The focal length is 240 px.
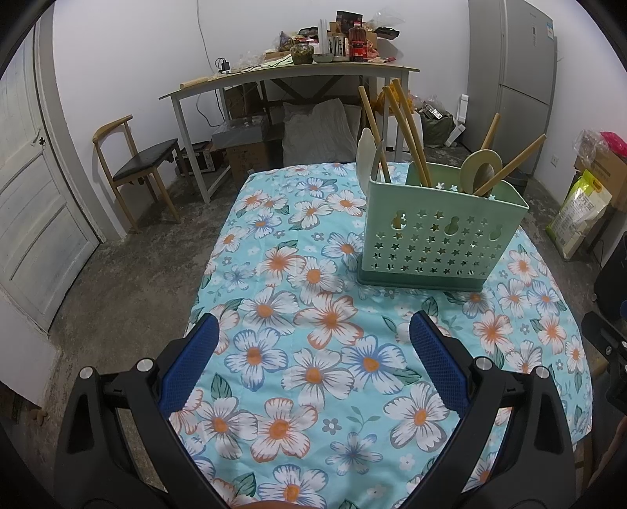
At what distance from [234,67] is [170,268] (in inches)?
56.06

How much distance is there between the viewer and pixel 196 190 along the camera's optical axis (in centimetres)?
148.7

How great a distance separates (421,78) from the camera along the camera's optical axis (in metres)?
1.591

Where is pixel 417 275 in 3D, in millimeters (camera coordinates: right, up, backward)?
(124, -31, -272)

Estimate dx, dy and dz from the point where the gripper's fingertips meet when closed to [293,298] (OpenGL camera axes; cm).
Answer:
(-2.5, -2.2, -14.2)

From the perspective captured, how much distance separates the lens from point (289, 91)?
5.257 feet

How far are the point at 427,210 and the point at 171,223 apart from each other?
4.633 feet

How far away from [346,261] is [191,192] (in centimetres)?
152.1

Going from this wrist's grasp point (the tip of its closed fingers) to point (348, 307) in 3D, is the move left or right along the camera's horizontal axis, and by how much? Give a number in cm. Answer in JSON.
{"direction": "right", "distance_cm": 3.7}

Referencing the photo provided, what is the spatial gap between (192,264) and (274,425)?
98.8 centimetres

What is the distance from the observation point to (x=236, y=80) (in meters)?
0.819

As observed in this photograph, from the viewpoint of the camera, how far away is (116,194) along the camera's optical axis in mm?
992

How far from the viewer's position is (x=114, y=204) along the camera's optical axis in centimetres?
107.3

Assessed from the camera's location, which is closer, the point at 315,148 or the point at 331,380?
the point at 331,380

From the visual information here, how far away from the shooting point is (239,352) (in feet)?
0.762

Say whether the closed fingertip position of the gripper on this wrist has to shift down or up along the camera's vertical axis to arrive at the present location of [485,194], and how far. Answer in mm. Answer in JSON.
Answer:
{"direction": "up", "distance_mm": 88}

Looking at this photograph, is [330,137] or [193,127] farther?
[193,127]

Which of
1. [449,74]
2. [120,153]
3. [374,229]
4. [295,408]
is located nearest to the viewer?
[295,408]

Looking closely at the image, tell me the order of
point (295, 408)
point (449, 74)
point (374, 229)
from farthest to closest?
point (449, 74) → point (374, 229) → point (295, 408)

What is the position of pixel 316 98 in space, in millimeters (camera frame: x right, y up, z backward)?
(12, 1139, -1565)

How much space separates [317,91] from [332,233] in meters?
1.760

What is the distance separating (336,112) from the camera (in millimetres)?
1341

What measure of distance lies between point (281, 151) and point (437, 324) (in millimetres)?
1370

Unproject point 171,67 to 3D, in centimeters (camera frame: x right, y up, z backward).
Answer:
(-115.7, 147.0, -125.5)

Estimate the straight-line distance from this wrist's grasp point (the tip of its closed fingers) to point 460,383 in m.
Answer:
0.087

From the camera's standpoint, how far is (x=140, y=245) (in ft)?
3.693

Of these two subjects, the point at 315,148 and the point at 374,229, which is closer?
the point at 374,229
